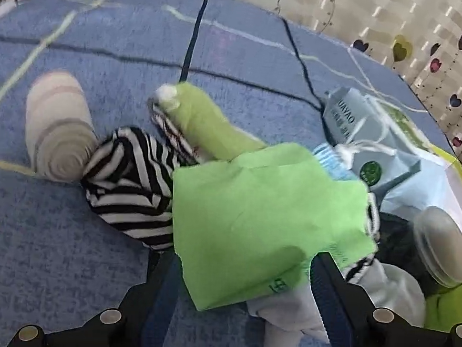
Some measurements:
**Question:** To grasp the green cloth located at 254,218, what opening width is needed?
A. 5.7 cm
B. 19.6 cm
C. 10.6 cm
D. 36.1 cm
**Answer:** C.

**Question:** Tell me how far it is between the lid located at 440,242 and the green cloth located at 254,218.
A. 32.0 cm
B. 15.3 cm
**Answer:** B.

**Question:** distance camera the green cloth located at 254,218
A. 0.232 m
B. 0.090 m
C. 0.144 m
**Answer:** C.

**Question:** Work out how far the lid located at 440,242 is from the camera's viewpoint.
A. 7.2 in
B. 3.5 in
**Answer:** A.

